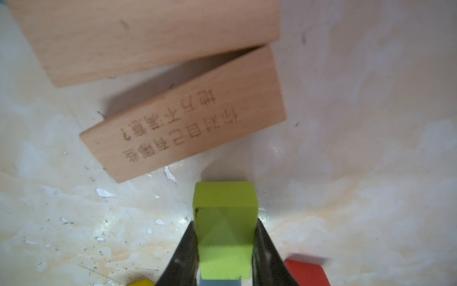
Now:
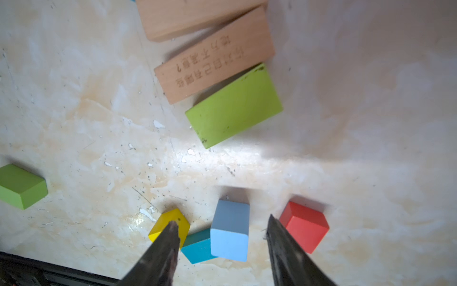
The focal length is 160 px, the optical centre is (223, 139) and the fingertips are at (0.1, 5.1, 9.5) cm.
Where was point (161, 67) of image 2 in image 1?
[93, 132]
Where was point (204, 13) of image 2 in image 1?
[164, 50]
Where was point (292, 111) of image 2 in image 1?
[297, 172]
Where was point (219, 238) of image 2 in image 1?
out of view
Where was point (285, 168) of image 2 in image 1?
[284, 231]
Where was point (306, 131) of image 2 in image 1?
[311, 193]
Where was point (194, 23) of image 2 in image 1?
[146, 65]
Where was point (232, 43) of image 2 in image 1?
[219, 101]
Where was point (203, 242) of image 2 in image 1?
out of view
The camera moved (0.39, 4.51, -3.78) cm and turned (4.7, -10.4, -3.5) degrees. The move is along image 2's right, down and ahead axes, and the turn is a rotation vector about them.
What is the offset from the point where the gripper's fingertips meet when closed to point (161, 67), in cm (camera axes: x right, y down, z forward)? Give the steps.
In image 1: (93, 132)
Lens distortion: small
With the camera's turn undone = (93, 132) rotated by (-4.7, 10.4, 3.5) degrees = (136, 139)
Disparity in y = 139 − 67 = 72 px
Pixels from centre = 139 − 139 = 0 px
Depth = (focal length × move down − pixels from centre × move ahead) / disparity = (160 × 4.51 − 0 × (-3.78)) / 72 = (721.6 − 0) / 72 = 721.6 / 72 = 10.0 cm
Right of the camera ≈ -3.9 cm
Down from the camera ≈ -4.2 cm
Offset = (right, down, depth) − fingertips = (-3.9, -4.2, 10.0) − (0.1, 5.1, 9.5) = (-4.0, -9.3, 0.5) cm
Between the fingers? no
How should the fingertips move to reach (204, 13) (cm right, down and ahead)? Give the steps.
In image 1: (164, 50)
Lens distortion: small, but non-square pixels can throw off triangulation
Estimated depth ≈ 9.3 cm
Right of the camera ≈ -1.1 cm
Down from the camera ≈ -6.8 cm
Offset = (right, down, depth) − fingertips = (-1.1, -6.8, 9.3) − (0.1, 5.1, 9.5) = (-1.2, -11.9, -0.2) cm
Between the fingers? no
